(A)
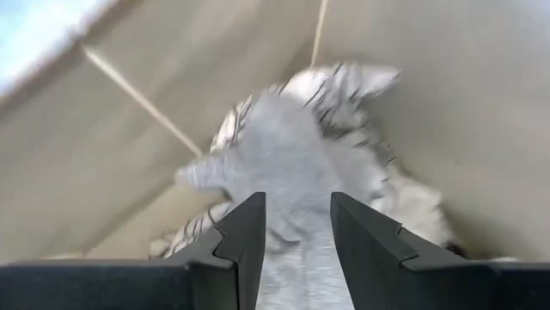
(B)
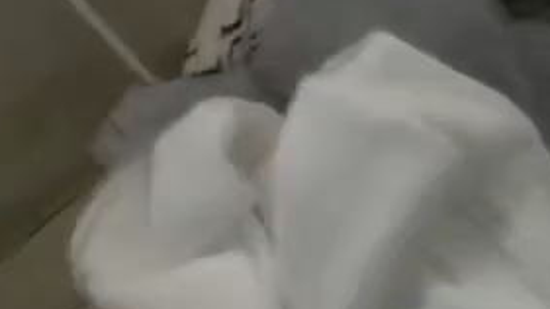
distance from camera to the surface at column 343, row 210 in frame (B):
3.3 in.
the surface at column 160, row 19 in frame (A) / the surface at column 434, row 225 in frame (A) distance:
10.1 in.
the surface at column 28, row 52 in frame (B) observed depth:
7.2 in.
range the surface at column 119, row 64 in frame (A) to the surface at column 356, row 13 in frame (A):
5.6 in.
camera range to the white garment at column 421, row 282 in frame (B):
3.2 in.
